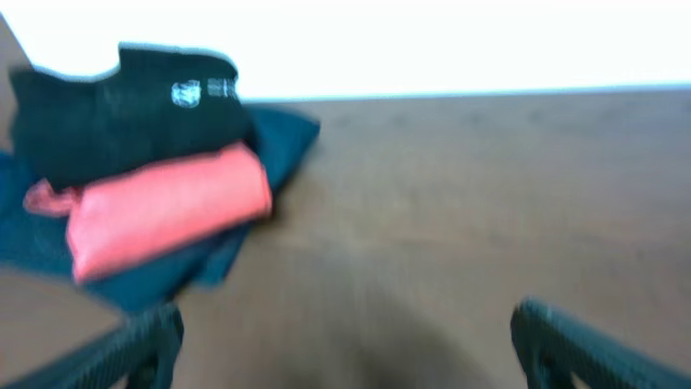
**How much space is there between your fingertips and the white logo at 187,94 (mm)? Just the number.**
272

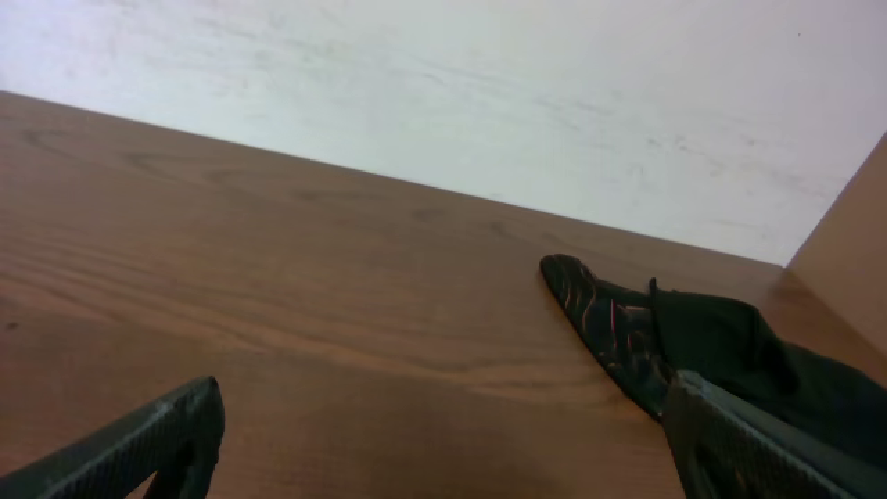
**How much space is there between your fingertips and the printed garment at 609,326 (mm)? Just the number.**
349

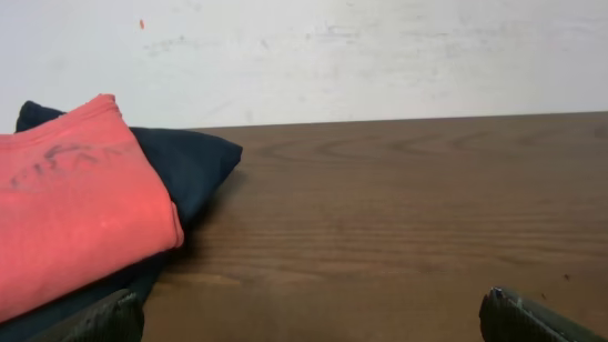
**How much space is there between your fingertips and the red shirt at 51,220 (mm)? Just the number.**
229

